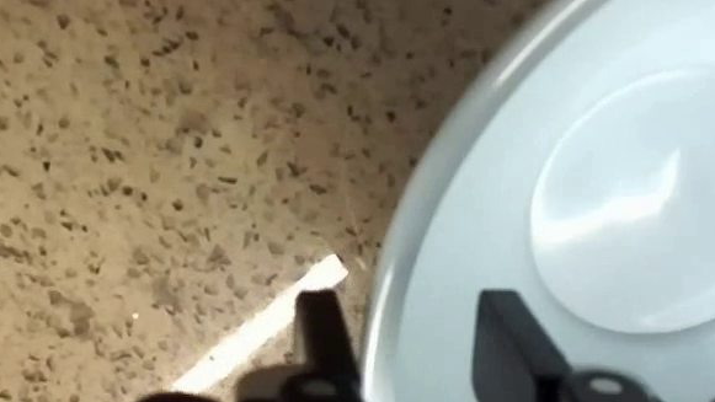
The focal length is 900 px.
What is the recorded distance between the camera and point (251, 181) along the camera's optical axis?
0.234m

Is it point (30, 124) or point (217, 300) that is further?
point (217, 300)

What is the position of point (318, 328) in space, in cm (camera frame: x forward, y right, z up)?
(15.2, -0.7, -2.2)

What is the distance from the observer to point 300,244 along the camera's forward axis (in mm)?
242

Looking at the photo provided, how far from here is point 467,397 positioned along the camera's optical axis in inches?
8.04

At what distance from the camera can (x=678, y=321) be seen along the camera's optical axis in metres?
0.246

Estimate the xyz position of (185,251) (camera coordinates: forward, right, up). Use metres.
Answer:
(0.238, -0.046, -0.013)

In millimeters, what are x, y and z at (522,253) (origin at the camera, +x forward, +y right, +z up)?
(229, 40, -13)

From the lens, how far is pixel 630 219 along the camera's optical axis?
9.26 inches

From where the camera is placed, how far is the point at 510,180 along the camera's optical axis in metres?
0.217

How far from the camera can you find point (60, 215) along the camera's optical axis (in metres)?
0.230

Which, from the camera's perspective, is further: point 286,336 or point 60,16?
point 286,336

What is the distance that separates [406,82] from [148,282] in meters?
0.086

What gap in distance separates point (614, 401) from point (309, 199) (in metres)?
0.123

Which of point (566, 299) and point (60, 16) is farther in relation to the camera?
point (566, 299)

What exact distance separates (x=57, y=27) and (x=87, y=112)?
2.2cm

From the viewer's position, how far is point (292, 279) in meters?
0.245

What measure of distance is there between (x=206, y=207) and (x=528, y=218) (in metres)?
0.082

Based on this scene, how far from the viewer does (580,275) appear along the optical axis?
0.783ft

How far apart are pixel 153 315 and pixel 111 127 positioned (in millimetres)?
54

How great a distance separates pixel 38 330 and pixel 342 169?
0.094 meters
